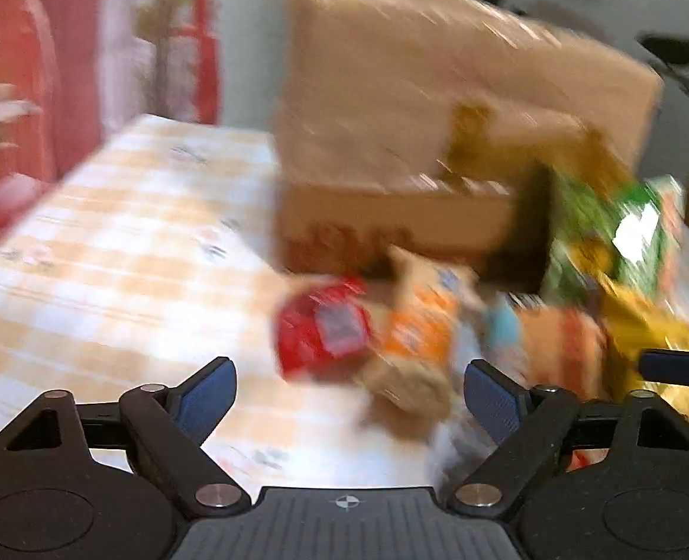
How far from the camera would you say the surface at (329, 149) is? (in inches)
Approximately 11.1 in
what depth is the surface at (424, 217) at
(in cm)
Approximately 32.5 cm
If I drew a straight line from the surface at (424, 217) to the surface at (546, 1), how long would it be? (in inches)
Approximately 58.5 in
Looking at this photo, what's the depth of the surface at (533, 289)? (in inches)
Approximately 14.8 in
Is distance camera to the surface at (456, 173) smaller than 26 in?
Yes
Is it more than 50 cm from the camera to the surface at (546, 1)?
Yes
